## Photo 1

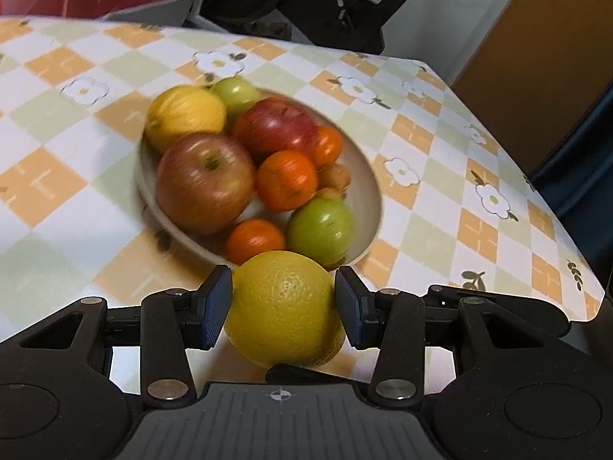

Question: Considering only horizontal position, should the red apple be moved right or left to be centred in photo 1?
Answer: Right.

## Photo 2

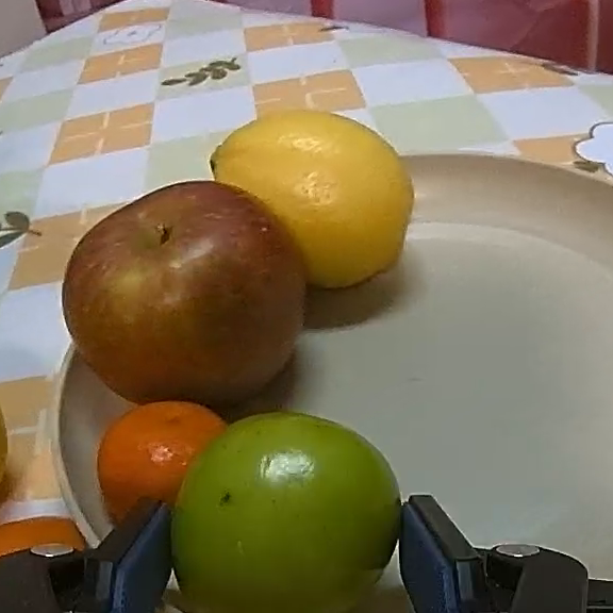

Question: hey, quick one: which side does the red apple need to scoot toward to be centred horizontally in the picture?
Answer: Right.

